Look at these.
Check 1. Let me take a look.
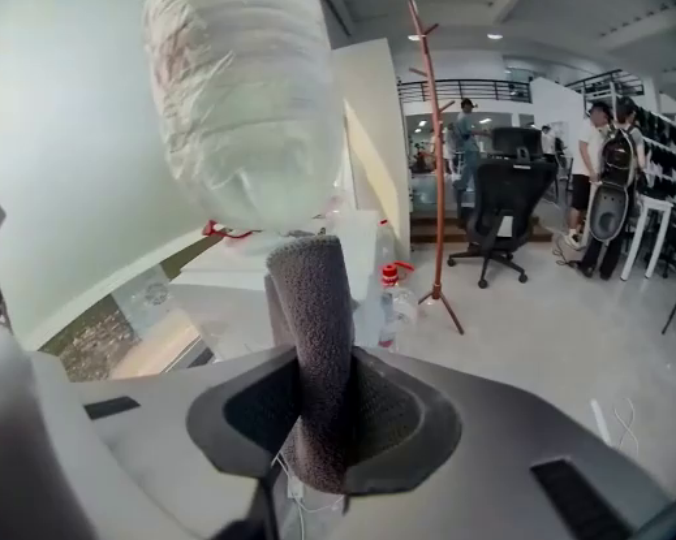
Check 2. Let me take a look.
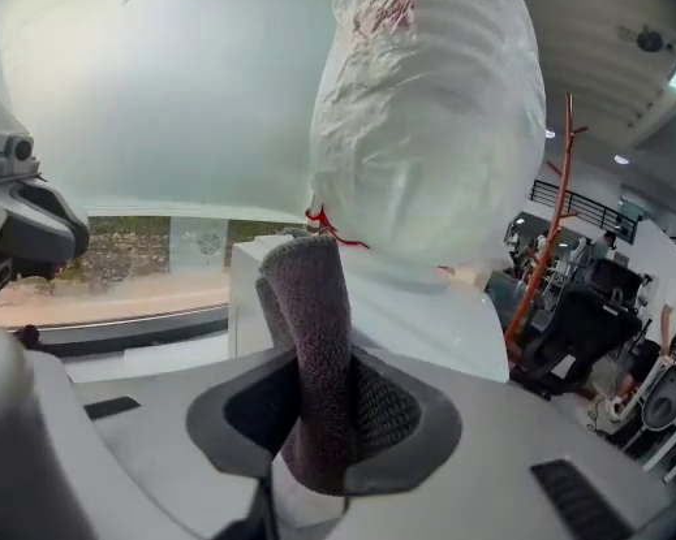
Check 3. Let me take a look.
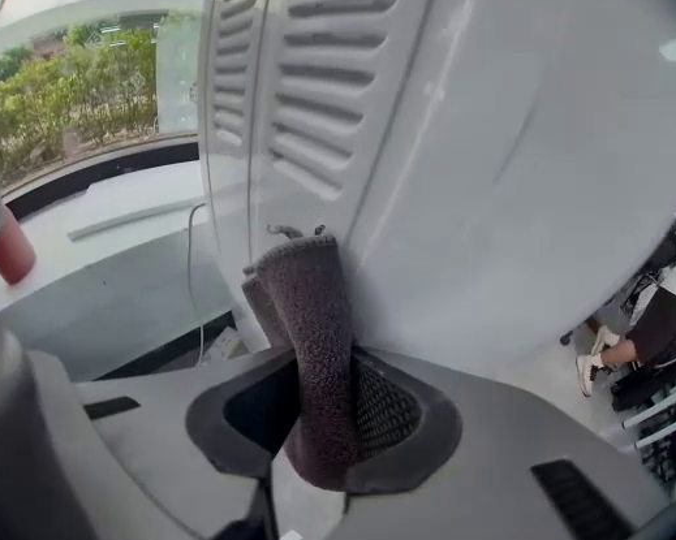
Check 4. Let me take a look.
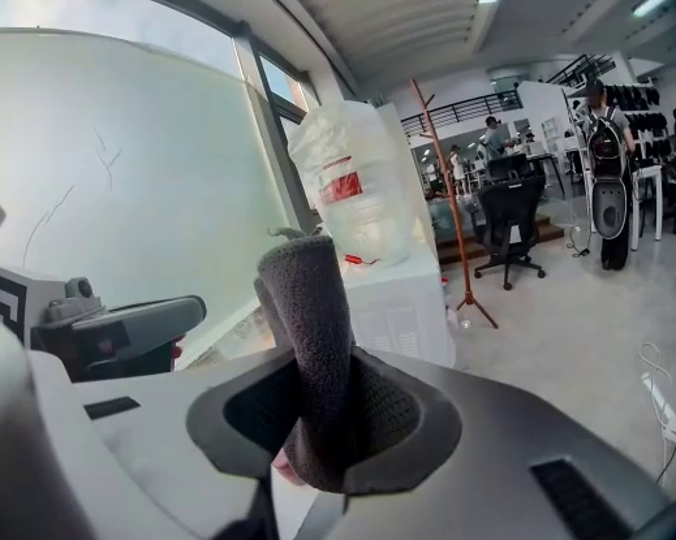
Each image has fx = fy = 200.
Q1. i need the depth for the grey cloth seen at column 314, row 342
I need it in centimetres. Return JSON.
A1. {"answer_cm": 8.7}

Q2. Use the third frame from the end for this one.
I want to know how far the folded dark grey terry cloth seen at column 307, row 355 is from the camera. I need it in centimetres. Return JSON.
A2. {"answer_cm": 8.6}

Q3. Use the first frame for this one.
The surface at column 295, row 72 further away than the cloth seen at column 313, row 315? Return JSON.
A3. {"answer": true}

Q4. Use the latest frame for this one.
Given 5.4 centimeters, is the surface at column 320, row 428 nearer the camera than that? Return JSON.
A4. {"answer": false}

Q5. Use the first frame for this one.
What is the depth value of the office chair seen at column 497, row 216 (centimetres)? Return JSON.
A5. {"answer_cm": 106.9}

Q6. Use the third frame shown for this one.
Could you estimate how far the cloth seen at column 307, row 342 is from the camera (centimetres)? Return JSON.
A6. {"answer_cm": 8.9}

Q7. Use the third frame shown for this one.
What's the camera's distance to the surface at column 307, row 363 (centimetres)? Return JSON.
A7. {"answer_cm": 8.9}

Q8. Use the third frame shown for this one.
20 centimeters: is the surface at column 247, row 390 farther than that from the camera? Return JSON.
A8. {"answer": false}

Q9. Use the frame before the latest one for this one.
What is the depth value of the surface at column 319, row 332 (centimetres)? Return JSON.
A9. {"answer_cm": 8.9}

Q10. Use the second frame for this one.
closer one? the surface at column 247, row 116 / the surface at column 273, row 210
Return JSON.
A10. {"answer": "surface at column 247, row 116"}

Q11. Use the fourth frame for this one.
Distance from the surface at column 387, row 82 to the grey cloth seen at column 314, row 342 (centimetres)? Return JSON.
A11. {"answer_cm": 362.5}

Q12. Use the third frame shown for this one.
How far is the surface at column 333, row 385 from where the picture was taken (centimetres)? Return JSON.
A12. {"answer_cm": 9.2}

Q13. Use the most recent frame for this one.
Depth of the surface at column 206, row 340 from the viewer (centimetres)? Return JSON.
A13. {"answer_cm": 57.4}

